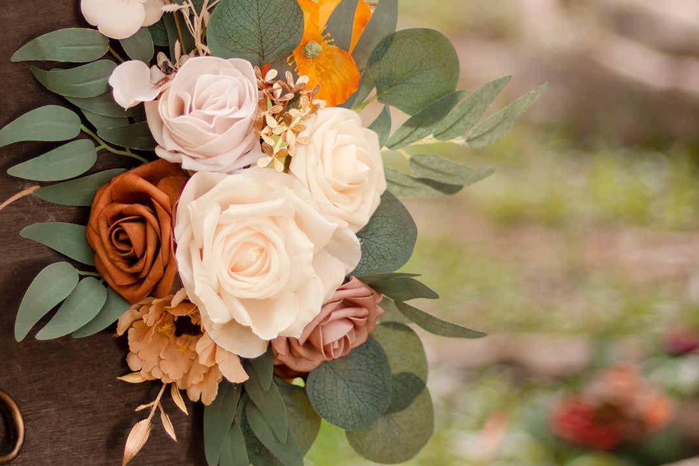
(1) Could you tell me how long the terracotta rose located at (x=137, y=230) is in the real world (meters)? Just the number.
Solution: 0.076
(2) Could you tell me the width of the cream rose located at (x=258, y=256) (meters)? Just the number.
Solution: 0.101
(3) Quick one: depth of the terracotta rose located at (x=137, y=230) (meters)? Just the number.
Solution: 0.835
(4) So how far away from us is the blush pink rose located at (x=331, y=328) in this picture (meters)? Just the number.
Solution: 0.871
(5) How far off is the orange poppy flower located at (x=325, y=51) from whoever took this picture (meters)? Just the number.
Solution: 0.869
